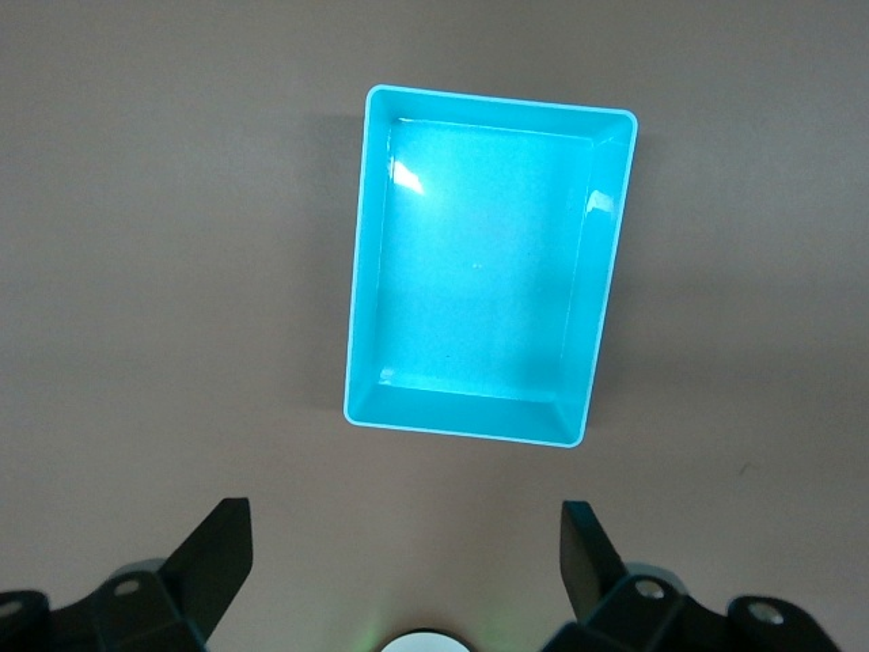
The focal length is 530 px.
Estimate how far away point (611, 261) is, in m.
0.492
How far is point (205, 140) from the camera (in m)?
0.571
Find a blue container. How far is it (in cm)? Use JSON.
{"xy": [493, 197], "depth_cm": 57.9}
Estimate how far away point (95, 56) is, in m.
0.554
